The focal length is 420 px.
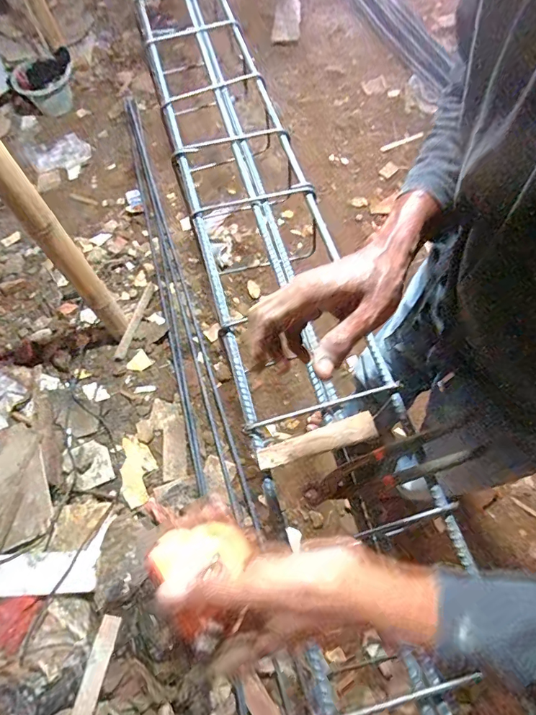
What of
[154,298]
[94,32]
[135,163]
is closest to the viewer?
[154,298]

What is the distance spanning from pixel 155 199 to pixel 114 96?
0.605 meters

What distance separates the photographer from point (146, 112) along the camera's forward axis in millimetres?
1877

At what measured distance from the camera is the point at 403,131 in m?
1.705

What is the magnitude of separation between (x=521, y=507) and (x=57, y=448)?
1.405 meters

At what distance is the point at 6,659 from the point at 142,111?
2.008 m

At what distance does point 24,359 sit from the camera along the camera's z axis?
57.89 inches

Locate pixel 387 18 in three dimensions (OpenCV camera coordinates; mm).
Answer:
(563, -1590, 1987)

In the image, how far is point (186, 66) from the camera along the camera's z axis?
1.052m

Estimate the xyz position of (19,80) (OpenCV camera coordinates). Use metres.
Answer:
(-1.023, -1.139, 1.742)

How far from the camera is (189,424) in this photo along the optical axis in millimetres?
1358

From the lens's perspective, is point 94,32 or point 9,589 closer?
point 9,589

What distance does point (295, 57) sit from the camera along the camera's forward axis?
189.4 centimetres

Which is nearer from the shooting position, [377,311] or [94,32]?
[377,311]

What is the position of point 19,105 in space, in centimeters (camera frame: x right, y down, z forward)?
(-108.4, -109.7, 184.5)

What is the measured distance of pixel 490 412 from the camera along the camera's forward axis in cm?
55.2

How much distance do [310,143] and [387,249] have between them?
155.0cm

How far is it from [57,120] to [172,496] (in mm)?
1648

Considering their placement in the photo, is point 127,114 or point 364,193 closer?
point 364,193

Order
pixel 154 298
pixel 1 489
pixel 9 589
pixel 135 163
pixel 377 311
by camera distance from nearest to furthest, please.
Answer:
pixel 377 311, pixel 9 589, pixel 1 489, pixel 154 298, pixel 135 163

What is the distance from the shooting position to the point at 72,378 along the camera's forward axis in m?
1.442

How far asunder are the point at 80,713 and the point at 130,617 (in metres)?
0.208

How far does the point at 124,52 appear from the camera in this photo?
2039mm
